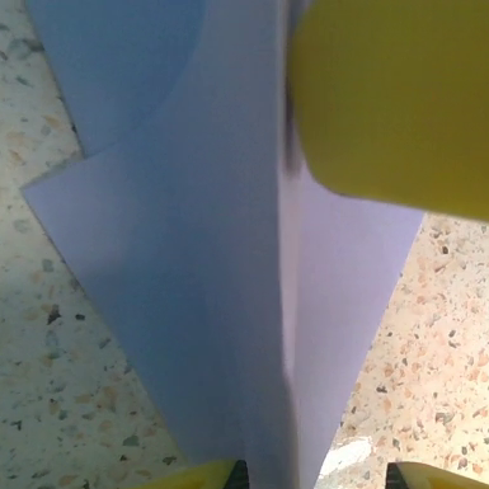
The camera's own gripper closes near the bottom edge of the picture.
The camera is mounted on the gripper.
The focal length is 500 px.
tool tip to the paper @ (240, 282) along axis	2.3 cm
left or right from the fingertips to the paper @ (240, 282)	left
